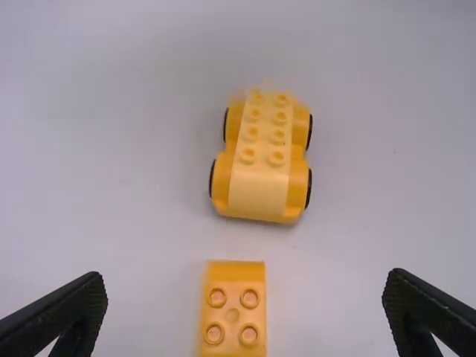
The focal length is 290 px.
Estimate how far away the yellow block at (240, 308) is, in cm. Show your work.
Actual size ~ 3.0 cm
Edge pixels: (201, 308), (265, 308)
Size in the image = 265 - 201 = 64 px
Depth = focal length * actual size / size in the image = 290 * 3.0 / 64 = 13.6 cm
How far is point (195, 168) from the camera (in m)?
0.207
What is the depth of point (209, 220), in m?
0.185
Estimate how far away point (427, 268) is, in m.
0.168
